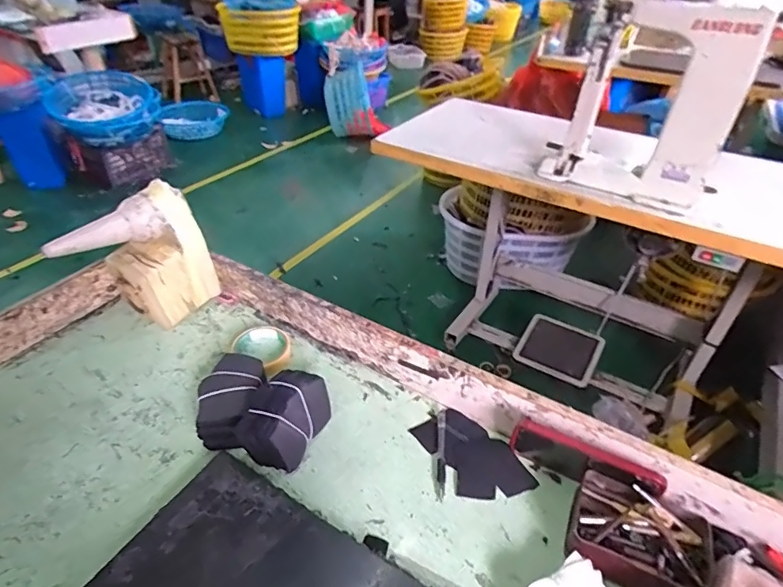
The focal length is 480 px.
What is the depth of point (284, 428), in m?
0.572
